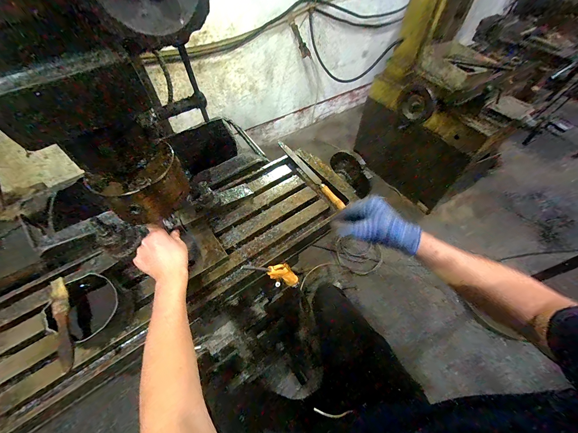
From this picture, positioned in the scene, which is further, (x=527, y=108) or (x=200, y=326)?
(x=527, y=108)

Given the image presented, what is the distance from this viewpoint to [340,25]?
1.789 meters

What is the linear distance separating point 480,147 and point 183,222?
139.1 centimetres

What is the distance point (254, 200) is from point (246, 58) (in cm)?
130.3

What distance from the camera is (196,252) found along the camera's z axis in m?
0.486

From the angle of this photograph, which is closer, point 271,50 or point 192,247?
point 192,247

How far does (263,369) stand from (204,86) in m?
1.513

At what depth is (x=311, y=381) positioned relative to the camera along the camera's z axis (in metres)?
0.573

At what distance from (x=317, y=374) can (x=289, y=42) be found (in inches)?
71.51

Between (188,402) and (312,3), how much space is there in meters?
2.082

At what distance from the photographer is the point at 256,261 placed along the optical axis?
507mm

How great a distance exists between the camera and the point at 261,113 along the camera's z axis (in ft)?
6.058

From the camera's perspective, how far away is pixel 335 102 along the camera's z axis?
226.7cm

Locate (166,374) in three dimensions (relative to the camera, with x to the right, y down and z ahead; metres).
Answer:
(-0.137, 0.177, 0.274)

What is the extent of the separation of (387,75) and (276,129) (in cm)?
91.1

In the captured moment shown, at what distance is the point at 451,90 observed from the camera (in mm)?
1007

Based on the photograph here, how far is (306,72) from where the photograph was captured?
181.0 cm

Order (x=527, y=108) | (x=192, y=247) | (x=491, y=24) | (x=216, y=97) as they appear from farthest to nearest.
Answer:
(x=216, y=97) > (x=527, y=108) > (x=491, y=24) > (x=192, y=247)

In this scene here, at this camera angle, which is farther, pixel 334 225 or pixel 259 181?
pixel 259 181

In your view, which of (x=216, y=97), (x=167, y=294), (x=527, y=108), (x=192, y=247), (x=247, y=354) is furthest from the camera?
(x=216, y=97)

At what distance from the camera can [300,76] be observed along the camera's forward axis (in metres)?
1.796

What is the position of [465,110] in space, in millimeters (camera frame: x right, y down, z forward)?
(836, -504, 1158)

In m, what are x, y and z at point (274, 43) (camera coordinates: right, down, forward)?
(-0.091, -1.107, 1.566)
